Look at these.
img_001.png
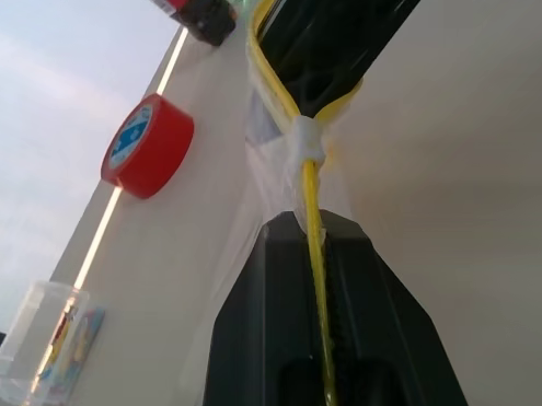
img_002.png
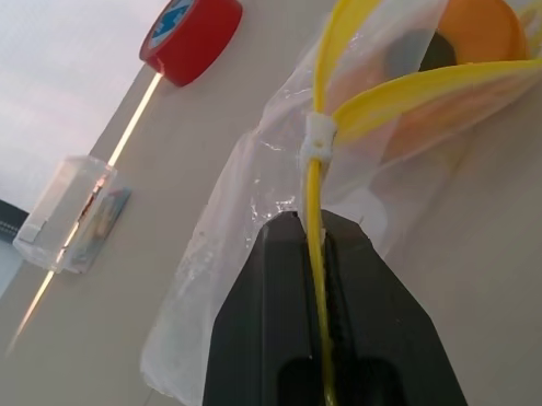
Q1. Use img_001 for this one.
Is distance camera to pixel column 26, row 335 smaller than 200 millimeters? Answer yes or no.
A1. no

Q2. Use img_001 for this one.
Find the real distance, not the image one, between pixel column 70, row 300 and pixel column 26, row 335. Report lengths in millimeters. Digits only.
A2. 62

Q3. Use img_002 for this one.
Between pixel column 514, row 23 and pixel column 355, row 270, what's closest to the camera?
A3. pixel column 355, row 270

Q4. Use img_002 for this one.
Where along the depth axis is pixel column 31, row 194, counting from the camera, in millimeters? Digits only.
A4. 707

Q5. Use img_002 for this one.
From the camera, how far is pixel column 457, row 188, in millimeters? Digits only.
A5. 149

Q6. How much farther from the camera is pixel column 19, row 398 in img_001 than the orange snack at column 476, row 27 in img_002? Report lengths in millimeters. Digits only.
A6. 212

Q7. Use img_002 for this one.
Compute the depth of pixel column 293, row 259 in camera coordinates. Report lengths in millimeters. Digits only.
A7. 71

